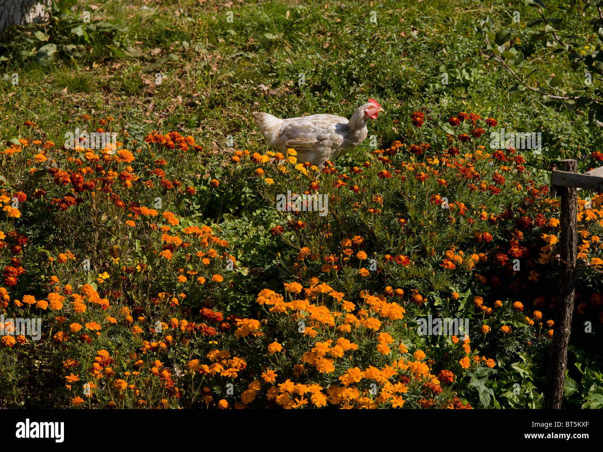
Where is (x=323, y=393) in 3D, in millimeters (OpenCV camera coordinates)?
(124, 922, 3256)

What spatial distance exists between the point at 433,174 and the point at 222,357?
2316 mm

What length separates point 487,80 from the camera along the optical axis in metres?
7.25

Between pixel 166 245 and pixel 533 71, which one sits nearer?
pixel 533 71

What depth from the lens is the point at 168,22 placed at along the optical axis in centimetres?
809

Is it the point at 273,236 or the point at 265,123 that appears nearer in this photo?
the point at 273,236

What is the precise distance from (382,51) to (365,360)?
17.1ft

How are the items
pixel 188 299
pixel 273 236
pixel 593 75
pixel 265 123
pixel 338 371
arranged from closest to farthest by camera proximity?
pixel 338 371 → pixel 188 299 → pixel 273 236 → pixel 265 123 → pixel 593 75

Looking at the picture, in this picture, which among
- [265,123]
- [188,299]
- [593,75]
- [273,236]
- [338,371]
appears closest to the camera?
[338,371]

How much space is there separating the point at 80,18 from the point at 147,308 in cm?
517

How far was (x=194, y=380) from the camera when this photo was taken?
12.0ft

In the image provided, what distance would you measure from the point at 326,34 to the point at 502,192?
4.28 metres

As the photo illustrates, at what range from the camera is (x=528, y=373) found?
3.86 metres

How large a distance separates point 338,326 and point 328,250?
101 cm

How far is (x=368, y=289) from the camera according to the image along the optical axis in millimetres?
4257

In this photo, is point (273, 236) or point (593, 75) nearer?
point (273, 236)

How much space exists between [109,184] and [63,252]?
2.07 feet

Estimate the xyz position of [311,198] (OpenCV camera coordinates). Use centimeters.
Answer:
(7, -22, 461)

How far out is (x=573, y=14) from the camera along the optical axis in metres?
8.64

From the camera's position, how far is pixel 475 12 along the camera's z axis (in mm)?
8677

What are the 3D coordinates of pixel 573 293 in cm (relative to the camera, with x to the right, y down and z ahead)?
(138, 34, 299)

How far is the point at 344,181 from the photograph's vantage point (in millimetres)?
5218

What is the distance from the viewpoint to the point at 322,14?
27.6ft
